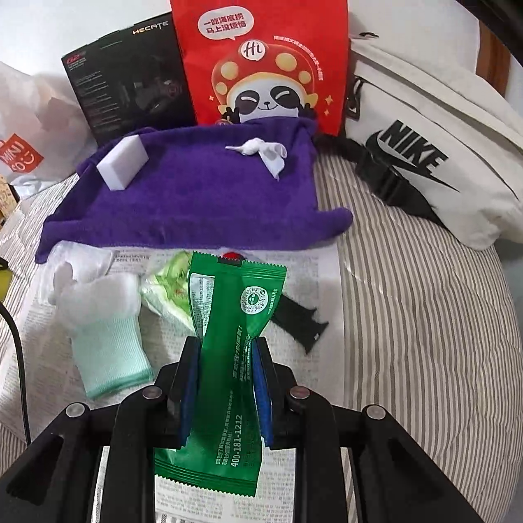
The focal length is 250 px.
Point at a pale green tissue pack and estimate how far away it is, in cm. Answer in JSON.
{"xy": [171, 296], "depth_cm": 19.9}
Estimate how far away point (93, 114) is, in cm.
34.4
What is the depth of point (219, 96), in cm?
30.4
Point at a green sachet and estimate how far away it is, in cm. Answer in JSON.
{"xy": [225, 370], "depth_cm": 11.4}
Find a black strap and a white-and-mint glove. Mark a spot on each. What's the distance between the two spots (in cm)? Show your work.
Black strap: at (299, 321), depth: about 20.5 cm
White-and-mint glove: at (101, 325), depth: about 20.2 cm
Difference in the image plane: about 17.0 cm
Depth difference = 20.5 - 20.2 = 0.3 cm
Straight-line distance = sqrt(difference in the image plane^2 + depth difference^2) = sqrt(17.0^2 + 0.3^2) = 17.0 cm
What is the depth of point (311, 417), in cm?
6.5
